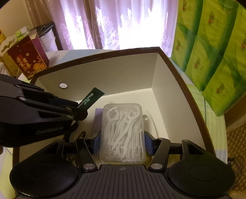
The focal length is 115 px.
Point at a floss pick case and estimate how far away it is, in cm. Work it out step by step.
Location: (122, 133)
Edge pixels: (100, 134), (144, 133)
Size in the image = √((144 − 100)² + (134 − 133)²) = 44 px
Actual size ≈ 5.0 cm
Distance from the camera = focal length × actual size ÷ size in the image = 115 × 5.0 ÷ 44 = 13.1 cm
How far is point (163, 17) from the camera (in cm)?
79.1
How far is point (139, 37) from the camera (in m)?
1.081
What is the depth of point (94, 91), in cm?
18.6
